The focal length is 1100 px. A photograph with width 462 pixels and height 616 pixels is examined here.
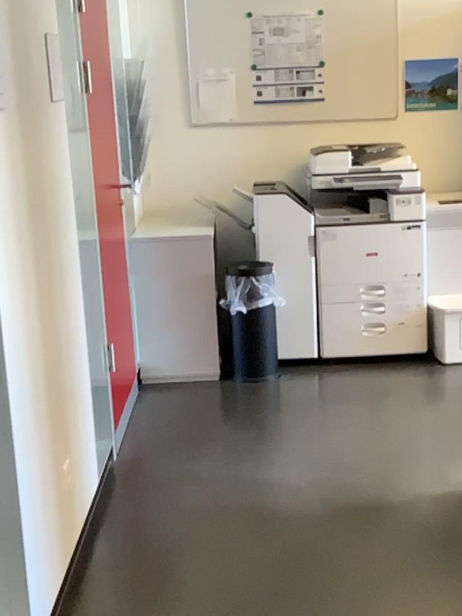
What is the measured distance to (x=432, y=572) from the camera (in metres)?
3.44

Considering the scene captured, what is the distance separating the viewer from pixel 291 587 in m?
3.40

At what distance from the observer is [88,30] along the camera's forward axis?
14.4ft

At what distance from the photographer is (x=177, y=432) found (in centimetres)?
494

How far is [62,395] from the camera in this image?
11.5 ft

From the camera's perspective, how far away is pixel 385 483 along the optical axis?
4.20 metres

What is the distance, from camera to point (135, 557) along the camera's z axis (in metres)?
3.67

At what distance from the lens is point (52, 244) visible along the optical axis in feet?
11.3
